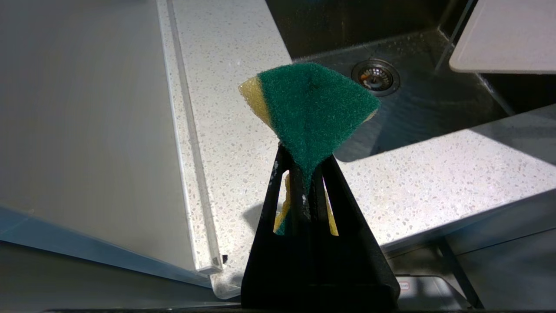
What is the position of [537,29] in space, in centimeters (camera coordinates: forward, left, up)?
(27.7, -25.6, 12.9)

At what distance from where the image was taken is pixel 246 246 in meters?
0.295

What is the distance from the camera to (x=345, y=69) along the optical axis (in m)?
0.705

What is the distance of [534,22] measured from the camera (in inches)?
11.05

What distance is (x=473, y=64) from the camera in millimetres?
291

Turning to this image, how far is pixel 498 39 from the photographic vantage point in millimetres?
289

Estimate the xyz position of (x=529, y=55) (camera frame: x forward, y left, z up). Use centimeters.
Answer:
(26.9, -24.2, 10.1)

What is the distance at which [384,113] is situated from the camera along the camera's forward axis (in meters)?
0.645

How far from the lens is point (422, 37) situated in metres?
0.746

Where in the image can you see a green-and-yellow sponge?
[312, 104]

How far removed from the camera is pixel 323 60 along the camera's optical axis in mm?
710

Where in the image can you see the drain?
[375, 76]
